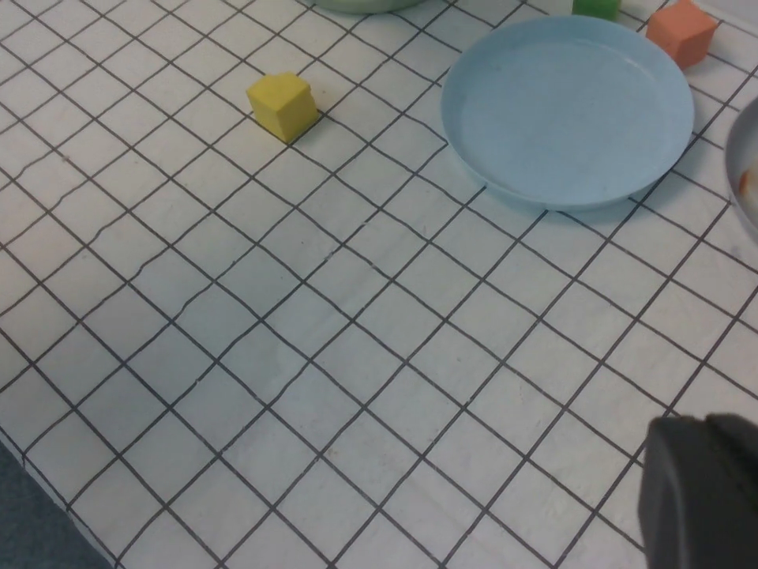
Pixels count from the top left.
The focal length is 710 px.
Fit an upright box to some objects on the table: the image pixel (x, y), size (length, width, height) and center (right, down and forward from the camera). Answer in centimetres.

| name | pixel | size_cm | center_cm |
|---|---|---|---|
| yellow cube | [283, 104] | [3.9, 3.8, 3.5] | [-7.5, -13.7, 56.7] |
| light blue plate | [572, 112] | [17.8, 17.7, 1.5] | [14.4, -13.7, 55.3] |

